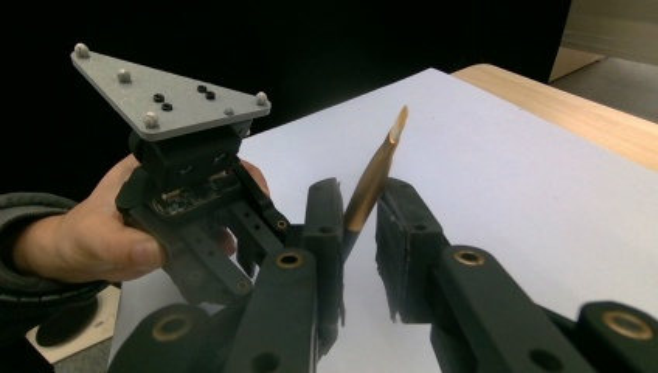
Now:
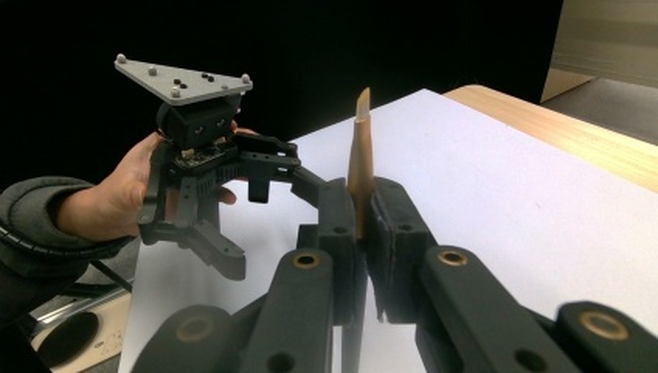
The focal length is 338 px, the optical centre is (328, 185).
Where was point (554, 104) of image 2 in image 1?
[564, 85]
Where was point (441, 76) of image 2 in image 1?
[446, 53]
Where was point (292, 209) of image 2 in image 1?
[290, 196]
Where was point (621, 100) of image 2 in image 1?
[631, 80]
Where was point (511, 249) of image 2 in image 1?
[526, 246]
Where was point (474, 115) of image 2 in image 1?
[484, 97]
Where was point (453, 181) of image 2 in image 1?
[463, 169]
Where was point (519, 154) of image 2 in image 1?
[533, 141]
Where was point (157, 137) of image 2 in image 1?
moved
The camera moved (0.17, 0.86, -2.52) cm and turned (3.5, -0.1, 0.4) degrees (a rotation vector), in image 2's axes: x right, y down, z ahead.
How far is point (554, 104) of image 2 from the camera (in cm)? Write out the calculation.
In image 1: (564, 85)
Lens distortion: small
Corrected for the turn = (564, 85) rotated by (-3.5, 0.1, -0.4) degrees = (560, 105)
Shift in x = 560 - 554 = 6 px, too small to triangulate
Estimated depth: about 169.8 cm
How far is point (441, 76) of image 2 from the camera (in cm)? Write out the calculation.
In image 1: (446, 53)
Lens distortion: small
Corrected for the turn = (446, 53) rotated by (-3.5, 0.1, -0.4) degrees = (443, 75)
Shift in x = 443 - 441 = 2 px, too small to triangulate
Estimated depth: about 127.0 cm
